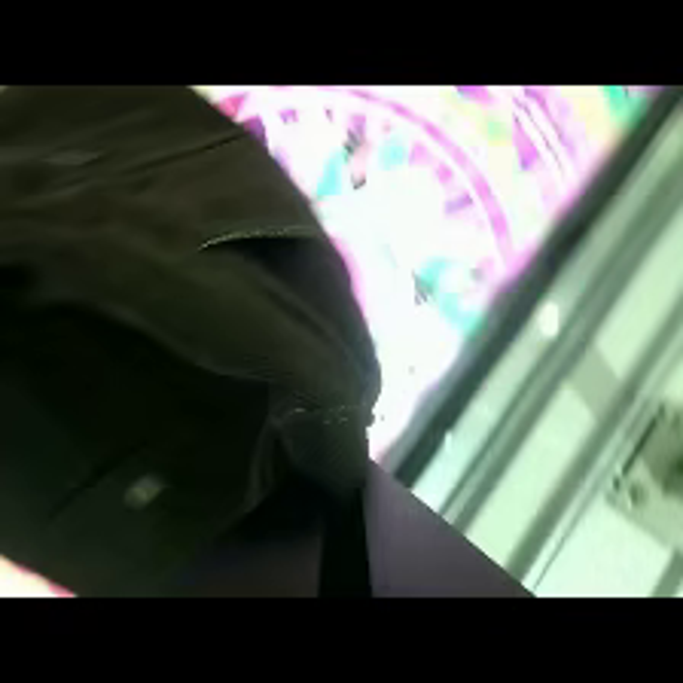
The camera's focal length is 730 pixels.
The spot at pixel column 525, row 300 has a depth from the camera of 53 cm.
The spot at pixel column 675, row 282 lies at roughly 57 cm from the camera.
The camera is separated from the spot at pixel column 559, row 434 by 54 cm.
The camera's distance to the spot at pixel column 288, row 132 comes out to 47 cm.
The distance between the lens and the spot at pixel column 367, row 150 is 49 cm.
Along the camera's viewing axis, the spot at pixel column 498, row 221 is 52 cm out.
